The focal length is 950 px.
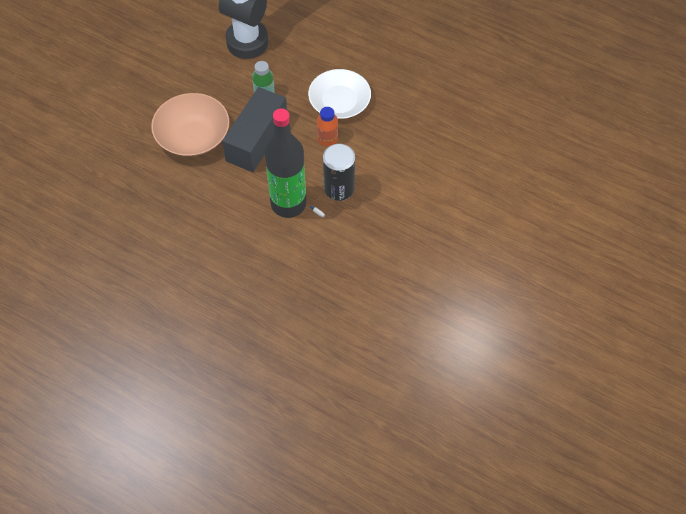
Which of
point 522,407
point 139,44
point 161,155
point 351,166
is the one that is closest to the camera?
point 522,407

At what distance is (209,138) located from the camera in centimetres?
209.2

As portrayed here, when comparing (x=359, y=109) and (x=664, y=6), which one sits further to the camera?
(x=664, y=6)

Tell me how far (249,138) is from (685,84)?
3.307 feet

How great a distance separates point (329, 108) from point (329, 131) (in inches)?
2.01

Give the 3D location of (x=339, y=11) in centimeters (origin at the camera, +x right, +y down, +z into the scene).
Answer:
(-0.9, -59.0, 228.2)

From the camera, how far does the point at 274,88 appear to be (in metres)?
2.13

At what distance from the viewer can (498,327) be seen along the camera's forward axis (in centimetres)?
187.7

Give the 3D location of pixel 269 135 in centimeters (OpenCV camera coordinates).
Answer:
(-16.0, -26.2, 205.5)

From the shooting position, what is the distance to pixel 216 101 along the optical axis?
2.09 metres

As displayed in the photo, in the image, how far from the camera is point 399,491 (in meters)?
1.72

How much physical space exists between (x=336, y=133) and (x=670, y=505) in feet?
3.29

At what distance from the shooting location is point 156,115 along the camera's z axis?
2073 mm

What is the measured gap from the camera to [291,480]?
5.660 ft

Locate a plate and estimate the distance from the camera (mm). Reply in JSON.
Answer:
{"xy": [340, 93], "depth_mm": 2156}

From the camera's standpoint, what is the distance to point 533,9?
7.507ft

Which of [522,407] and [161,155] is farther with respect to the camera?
[161,155]

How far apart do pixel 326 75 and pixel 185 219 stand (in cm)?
47.6
